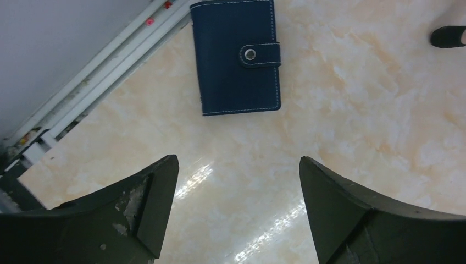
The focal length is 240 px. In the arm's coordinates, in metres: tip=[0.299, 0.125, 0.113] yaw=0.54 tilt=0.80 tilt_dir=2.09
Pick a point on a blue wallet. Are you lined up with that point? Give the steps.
Blue wallet: pixel (237, 46)
Spot straight below the gripper: (235, 144)
Gap right in the image ~ 0.002 m
Gap up in the image ~ 0.092 m
Image right, in the arm's axes = (cos(yaw), sin(yaw)) = (cos(0.54), sin(0.54)) = (0.858, 0.514)
Image up, in the arm's axes = (-sin(yaw), cos(yaw)) = (-0.514, 0.858)
Move = gap right * image right + gap up * image up = 0.002 * (0.858, 0.514) + 0.092 * (-0.514, 0.858) = (-0.046, 0.080) m
Goal = tip + move = (0.299, 0.125) + (-0.046, 0.080) = (0.253, 0.205) m
Length of the move = sqrt((-0.046)**2 + 0.080**2) = 0.092 m
Lined up (within 0.02 m)? 0.092 >= 0.02, so no
